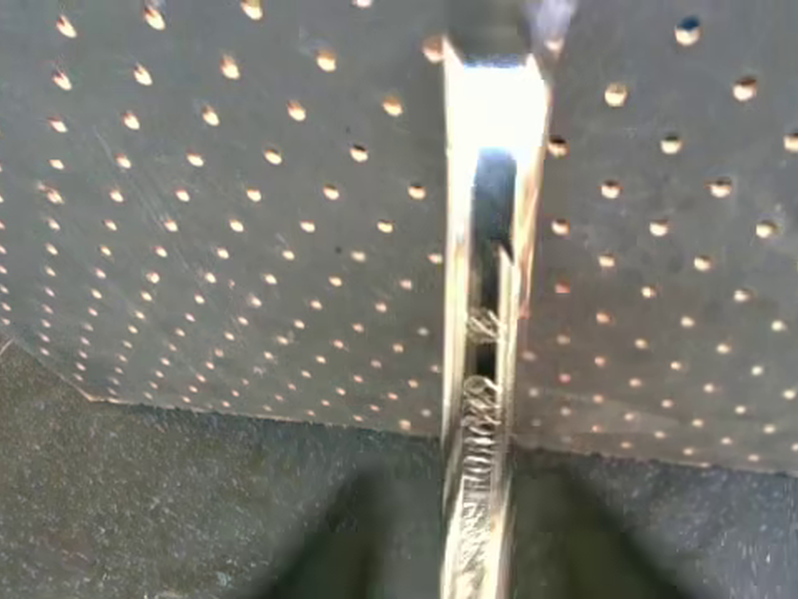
Is the pegboard located at (188, 155) still farther away than 6cm along the line the tool tip is pointing? Answer: Yes
Right or left: which way to slide the gripper toward the pegboard located at (188, 155)? Answer: Left
Wrist camera view: which way, up or down, to aim the gripper at the pegboard located at (188, 155)? Answer: Up
